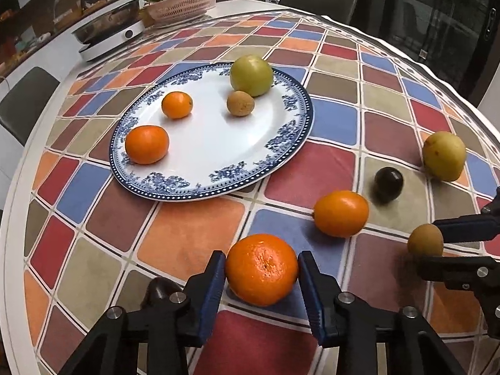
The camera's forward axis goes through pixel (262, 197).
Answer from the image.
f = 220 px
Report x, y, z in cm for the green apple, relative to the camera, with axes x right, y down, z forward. (-1.0, -12.8, 20.0)
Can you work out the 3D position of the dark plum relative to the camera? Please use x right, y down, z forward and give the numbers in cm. (9.5, -1.2, 14.5)
